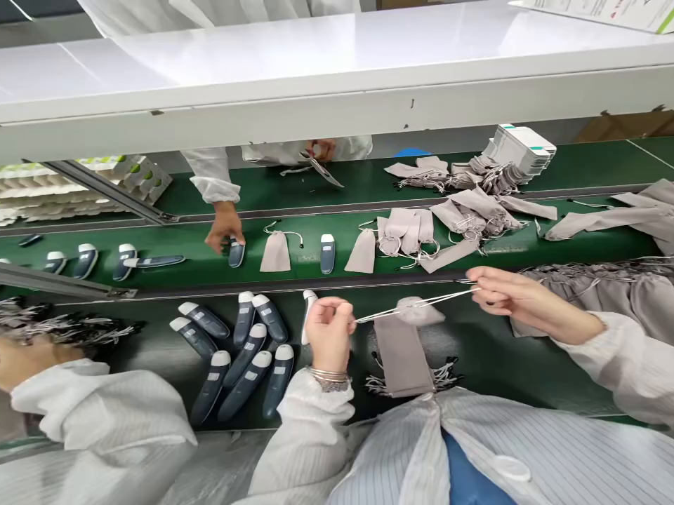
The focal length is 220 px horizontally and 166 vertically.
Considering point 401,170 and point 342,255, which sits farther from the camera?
point 401,170

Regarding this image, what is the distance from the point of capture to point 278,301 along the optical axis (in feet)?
1.886

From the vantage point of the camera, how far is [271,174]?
1.014 meters

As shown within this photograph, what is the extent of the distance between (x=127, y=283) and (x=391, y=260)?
2.520ft

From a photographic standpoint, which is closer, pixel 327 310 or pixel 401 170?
pixel 327 310

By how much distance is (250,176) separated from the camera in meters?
1.026

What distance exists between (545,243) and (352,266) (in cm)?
57.6

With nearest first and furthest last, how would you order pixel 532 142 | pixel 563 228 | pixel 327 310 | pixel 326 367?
1. pixel 326 367
2. pixel 327 310
3. pixel 563 228
4. pixel 532 142

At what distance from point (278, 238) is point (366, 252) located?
0.928 feet

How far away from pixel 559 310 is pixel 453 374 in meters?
0.314

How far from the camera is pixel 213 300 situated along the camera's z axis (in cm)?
67.3

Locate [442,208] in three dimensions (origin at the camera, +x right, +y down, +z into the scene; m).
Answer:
(0.323, -0.179, 0.642)

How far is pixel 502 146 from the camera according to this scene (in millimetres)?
723

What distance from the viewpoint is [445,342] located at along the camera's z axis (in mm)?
469

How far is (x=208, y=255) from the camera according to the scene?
0.752 meters

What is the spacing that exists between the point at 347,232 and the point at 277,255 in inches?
9.07

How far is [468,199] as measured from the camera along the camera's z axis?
23.16 inches

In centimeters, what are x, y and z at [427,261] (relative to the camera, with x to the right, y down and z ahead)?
(24.0, 3.1, 56.3)

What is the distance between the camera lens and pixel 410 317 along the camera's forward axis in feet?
1.001

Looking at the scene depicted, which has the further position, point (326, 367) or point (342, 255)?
point (342, 255)

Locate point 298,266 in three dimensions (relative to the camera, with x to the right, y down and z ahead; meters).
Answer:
(-0.108, 0.054, 0.661)

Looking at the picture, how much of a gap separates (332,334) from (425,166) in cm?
82.6

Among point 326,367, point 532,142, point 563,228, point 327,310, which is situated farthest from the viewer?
point 532,142
